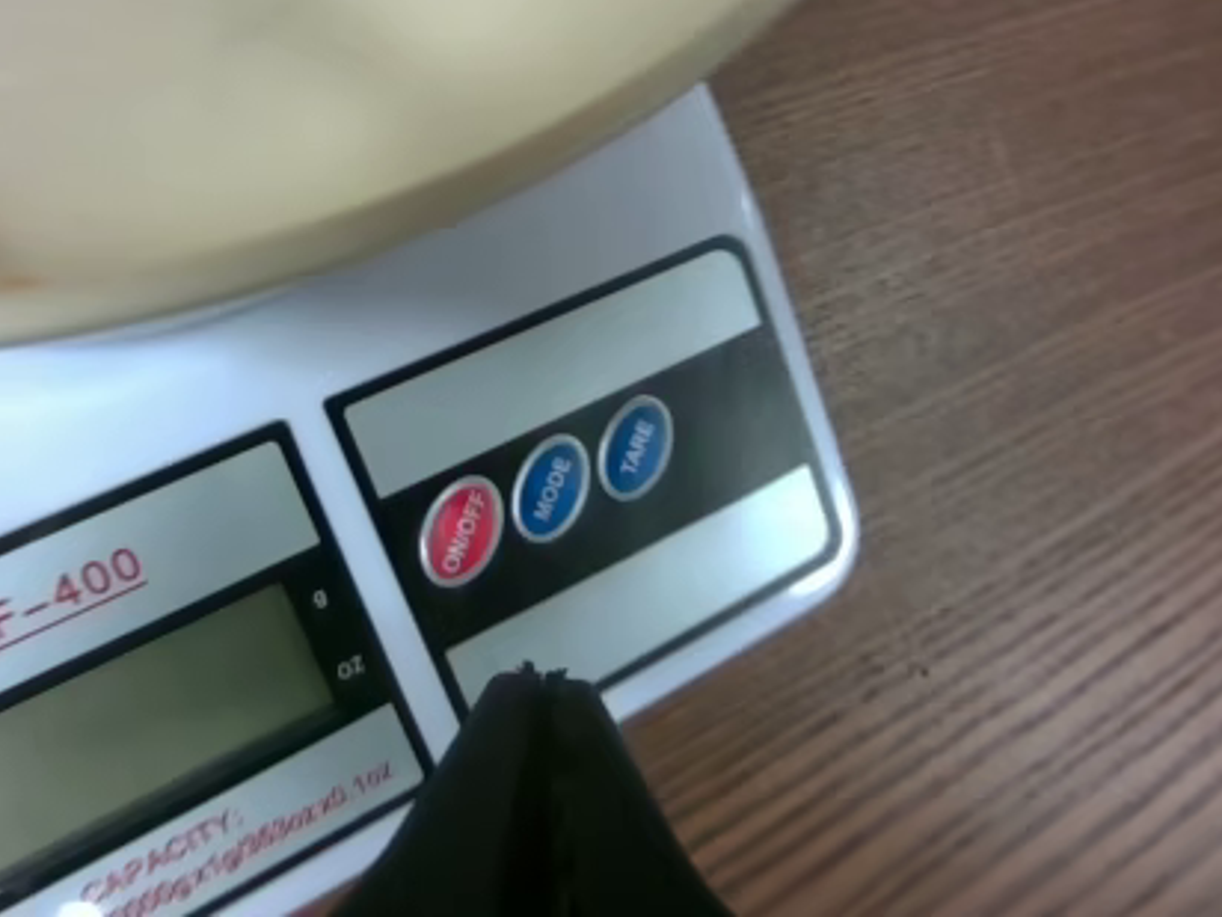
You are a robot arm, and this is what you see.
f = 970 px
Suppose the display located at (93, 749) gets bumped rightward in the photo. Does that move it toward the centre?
yes

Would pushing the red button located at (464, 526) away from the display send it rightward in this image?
yes

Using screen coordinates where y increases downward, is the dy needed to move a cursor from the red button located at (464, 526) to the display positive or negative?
positive

